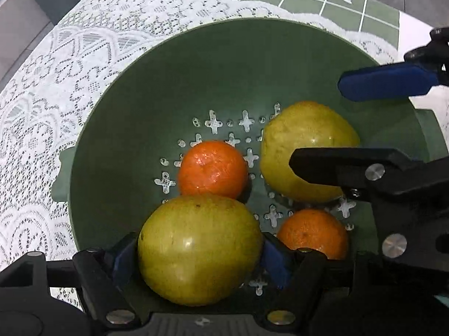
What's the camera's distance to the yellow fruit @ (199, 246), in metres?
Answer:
About 0.121 metres
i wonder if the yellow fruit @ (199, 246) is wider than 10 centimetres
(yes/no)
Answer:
No
